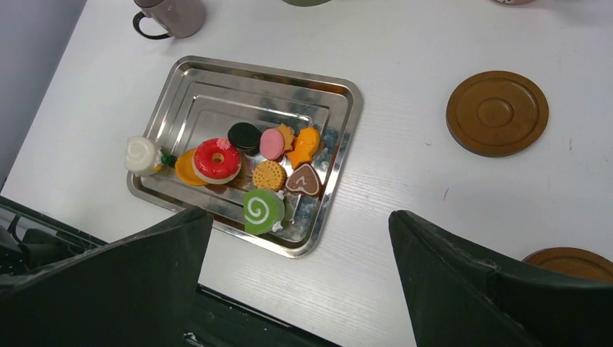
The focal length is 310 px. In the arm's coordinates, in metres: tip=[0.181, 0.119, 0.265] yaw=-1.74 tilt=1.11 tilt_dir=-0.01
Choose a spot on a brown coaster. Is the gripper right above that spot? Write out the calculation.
Brown coaster: at (496, 106)
Where the gripper would land: (365, 229)
Gap right in the picture ≈ 0.165 m
Gap up in the picture ≈ 0.146 m
Picture right, in the arm's axes = (cos(yaw), sin(yaw)) = (cos(-1.74), sin(-1.74)) = (-0.168, -0.986)
Picture up, in the arm's axes = (-sin(yaw), cos(yaw)) = (0.986, -0.168)
Move = gap right × picture right + gap up × picture up = 0.165 × (-0.168, -0.986) + 0.146 × (0.986, -0.168) = (0.116, -0.187) m
New position = tip + move = (0.181, 0.119) + (0.116, -0.187) = (0.297, -0.068) m
Distance to move = √(0.116² + (-0.187)²) = 0.220 m
Lined up (within 0.02 m)? 0.220 ≥ 0.02, so no
